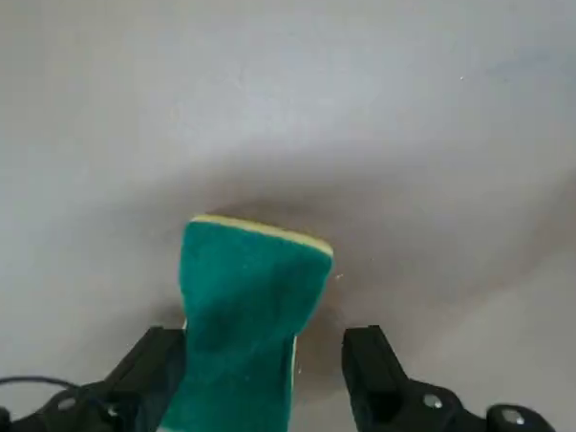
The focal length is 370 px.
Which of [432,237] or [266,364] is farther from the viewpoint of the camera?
[432,237]

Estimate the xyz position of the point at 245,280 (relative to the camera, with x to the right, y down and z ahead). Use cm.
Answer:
(-2.0, 3.0, 17.3)

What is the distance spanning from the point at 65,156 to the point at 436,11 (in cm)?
19.8

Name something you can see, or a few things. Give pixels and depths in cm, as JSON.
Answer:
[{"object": "sponge", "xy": [248, 318], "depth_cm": 17.4}]

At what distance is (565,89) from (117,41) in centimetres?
22.5

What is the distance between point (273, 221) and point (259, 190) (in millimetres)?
18

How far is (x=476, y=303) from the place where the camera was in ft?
0.660

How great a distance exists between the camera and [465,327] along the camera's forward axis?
0.203 m

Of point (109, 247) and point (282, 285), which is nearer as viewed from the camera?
point (282, 285)

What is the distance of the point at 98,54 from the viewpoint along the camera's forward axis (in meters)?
0.181

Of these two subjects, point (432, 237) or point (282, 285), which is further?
point (432, 237)

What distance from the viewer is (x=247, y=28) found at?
0.589 feet

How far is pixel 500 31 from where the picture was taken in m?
0.180

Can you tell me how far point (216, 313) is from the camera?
175 millimetres

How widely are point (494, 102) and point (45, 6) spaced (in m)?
0.225

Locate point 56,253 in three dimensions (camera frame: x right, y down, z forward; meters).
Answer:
(-0.123, 0.020, 0.196)

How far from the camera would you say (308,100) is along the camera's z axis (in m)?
0.185

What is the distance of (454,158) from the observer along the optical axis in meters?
0.189
